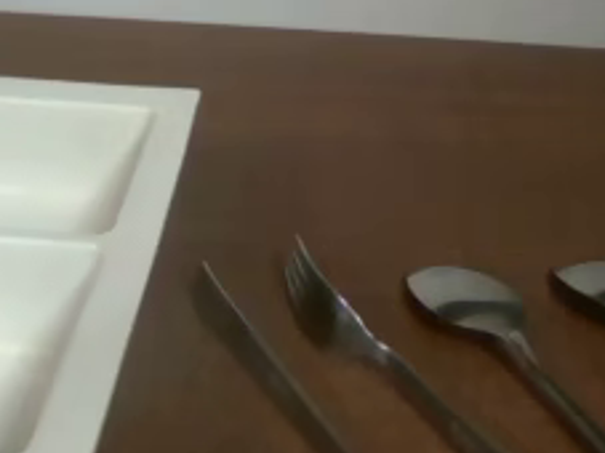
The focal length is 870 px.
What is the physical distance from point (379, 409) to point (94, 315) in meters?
0.111

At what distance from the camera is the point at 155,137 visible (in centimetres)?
38.0

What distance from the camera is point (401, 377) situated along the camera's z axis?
0.345 m

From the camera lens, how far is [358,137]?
493 millimetres

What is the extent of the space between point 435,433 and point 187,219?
0.531 feet

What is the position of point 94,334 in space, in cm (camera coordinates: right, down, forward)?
(-6.6, 3.4, 28.6)

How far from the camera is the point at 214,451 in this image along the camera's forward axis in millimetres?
312

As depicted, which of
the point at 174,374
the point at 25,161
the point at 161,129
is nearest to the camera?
the point at 174,374

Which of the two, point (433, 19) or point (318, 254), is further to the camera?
point (433, 19)

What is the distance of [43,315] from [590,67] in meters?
0.425

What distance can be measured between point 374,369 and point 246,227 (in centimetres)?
10.5

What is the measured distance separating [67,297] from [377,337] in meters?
0.123

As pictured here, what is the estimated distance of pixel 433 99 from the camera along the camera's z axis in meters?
0.537

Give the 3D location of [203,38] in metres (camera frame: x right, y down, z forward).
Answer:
(-0.067, -0.130, 0.589)

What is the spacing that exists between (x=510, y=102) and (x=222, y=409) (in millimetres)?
308

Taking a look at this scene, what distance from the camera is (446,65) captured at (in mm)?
583

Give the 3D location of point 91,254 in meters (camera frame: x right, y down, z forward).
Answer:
(-0.076, 0.009, 0.320)

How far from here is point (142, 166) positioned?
0.362 meters

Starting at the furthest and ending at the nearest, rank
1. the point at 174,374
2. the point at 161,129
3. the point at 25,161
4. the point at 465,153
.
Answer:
the point at 465,153
the point at 25,161
the point at 161,129
the point at 174,374

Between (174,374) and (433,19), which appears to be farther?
(433,19)

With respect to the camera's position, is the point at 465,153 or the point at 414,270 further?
the point at 465,153

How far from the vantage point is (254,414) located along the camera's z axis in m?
0.327

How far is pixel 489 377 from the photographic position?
348 mm
